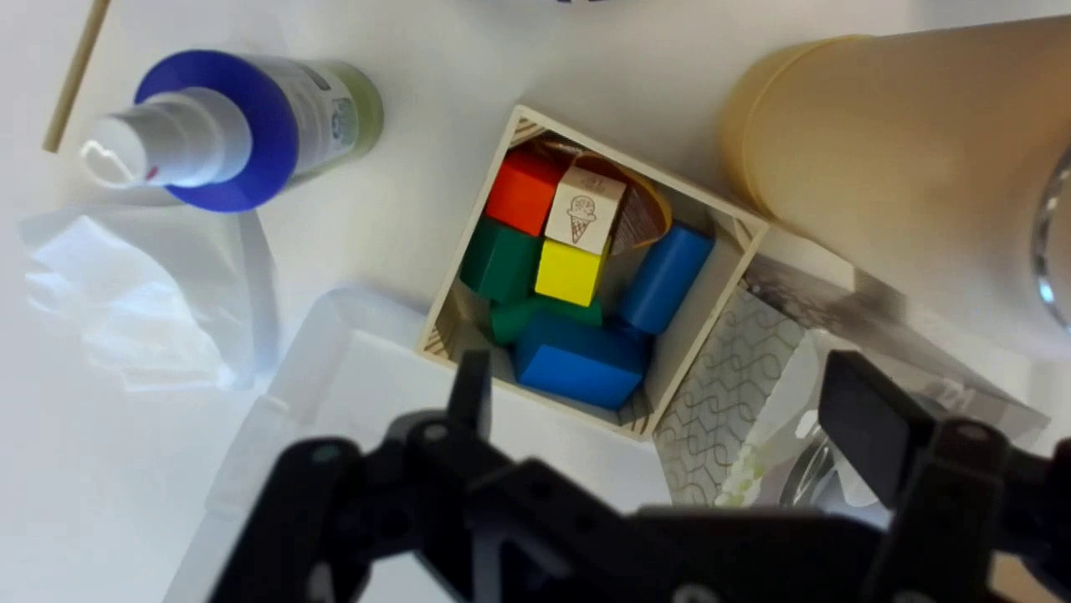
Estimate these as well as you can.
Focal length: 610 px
Q: To nest the white block located at (x=589, y=193) onto the tan bottle located at (x=898, y=132), which horizontal direction must the white block located at (x=589, y=193) move as the camera sees it: right or left?
A: Right
Q: Would you need to add to the tan bottle located at (x=898, y=132)'s x-coordinate to reach the centre's x?
A: No
Q: Assuming the white block located at (x=589, y=193) and the tan bottle located at (x=898, y=132) were identical in real size, which would cover fewer pixels, the tan bottle located at (x=898, y=132) or the white block located at (x=589, y=193)?
A: The white block
Q: Applying a synthetic depth-of-field filter focused right near the lens, which would lose more detail, the white block located at (x=589, y=193) or the tan bottle located at (x=898, y=132)?
A: The white block
